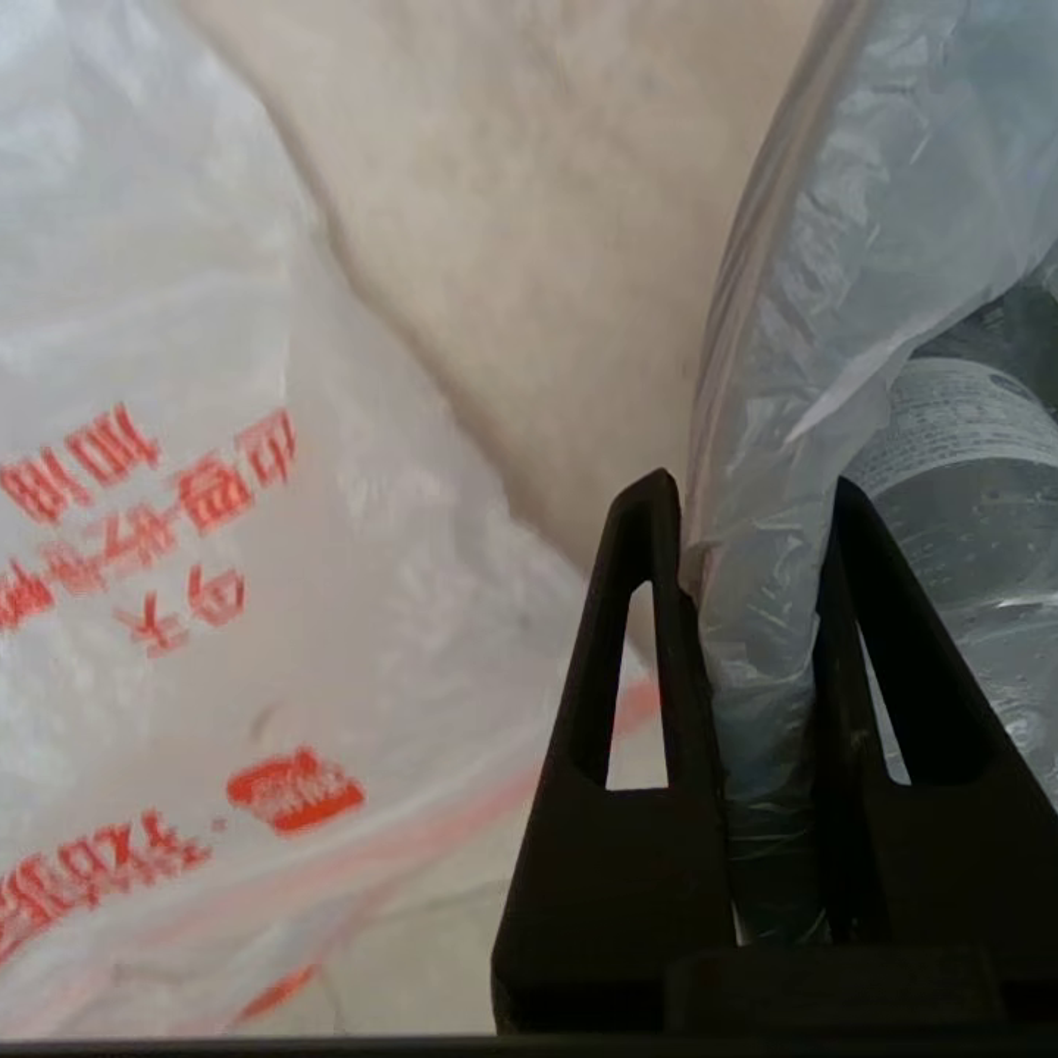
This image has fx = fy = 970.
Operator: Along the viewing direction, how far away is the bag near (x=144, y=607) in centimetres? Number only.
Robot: 34.2
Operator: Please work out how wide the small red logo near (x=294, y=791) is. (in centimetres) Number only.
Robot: 3.6
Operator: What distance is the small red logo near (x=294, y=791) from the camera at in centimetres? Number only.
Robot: 33.5
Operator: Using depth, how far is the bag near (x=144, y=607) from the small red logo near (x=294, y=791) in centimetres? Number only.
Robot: 8.5
